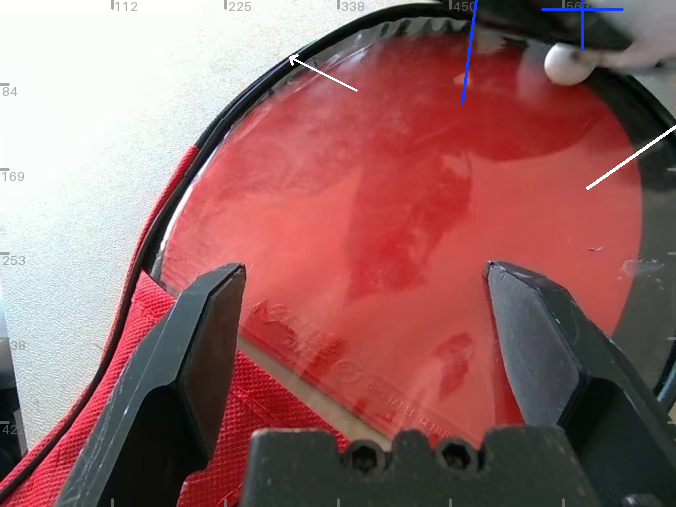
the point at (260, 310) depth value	13.2 centimeters
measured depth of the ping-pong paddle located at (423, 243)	13.7 centimeters
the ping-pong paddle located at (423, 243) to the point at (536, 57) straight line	9.0 centimeters
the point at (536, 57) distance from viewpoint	15.9 centimeters
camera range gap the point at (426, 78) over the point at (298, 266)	2.3 centimeters
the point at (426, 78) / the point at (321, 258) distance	8.3 centimeters
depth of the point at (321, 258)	13.8 centimeters
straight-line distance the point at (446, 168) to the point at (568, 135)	4.6 centimeters
